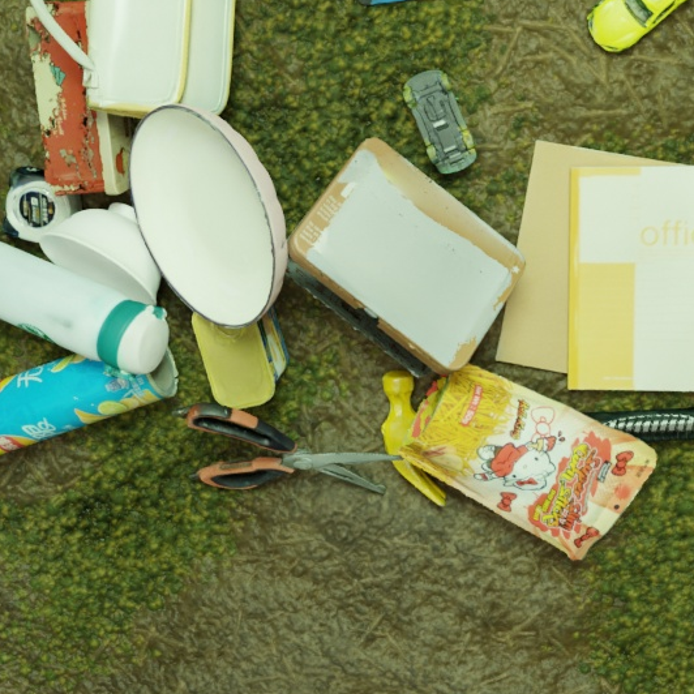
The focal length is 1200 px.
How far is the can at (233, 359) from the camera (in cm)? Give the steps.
Endpoints: (262, 316), (262, 404)
Actual size ≈ 8.0 cm
Apparent size = 404 - 316 = 88 px
Depth = focal length × actual size / apparent size = 1200 × 8.0 / 88 = 109.1 cm
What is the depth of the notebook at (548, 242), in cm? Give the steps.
Endpoints: (602, 150), (563, 372)
Actual size ≈ 20.3 cm
Apparent size = √((602 - 563)² + (372 - 150)²) = 225 px
Depth = focal length × actual size / apparent size = 1200 × 20.3 / 225 = 108.3 cm
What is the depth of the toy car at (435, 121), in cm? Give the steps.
Endpoints: (420, 72), (461, 171)
Actual size ≈ 9.4 cm
Apparent size = √((461 - 420)² + (171 - 72)²) = 107 px
Depth = focal length × actual size / apparent size = 1200 × 9.4 / 107 = 105.4 cm
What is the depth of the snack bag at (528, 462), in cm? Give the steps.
Endpoints: (427, 390), (624, 509)
Actual size ≈ 20.6 cm
Apparent size = √((624 - 427)² + (509 - 390)²) = 230 px
Depth = focal length × actual size / apparent size = 1200 × 20.6 / 230 = 107.5 cm
